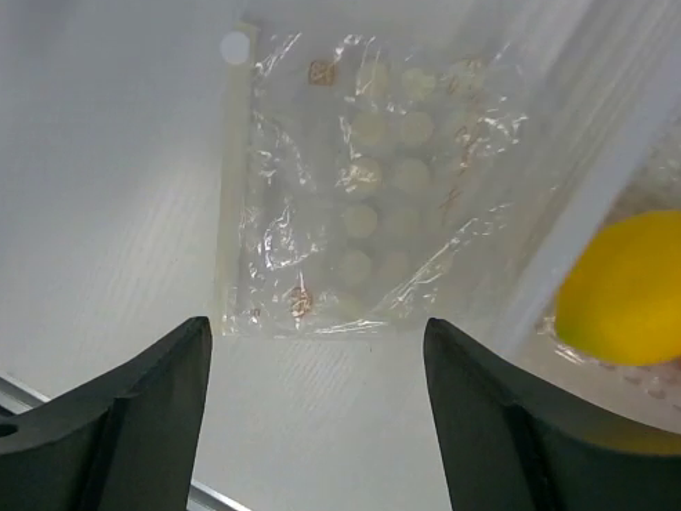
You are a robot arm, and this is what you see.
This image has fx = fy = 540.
(1) Of left or right, which half of the picture contains the lemon?
Solution: Right.
(2) Suppose a fan blew on the lemon from the side that faces the centre of the picture. Which way would it get pushed, right or left?
Solution: Right.
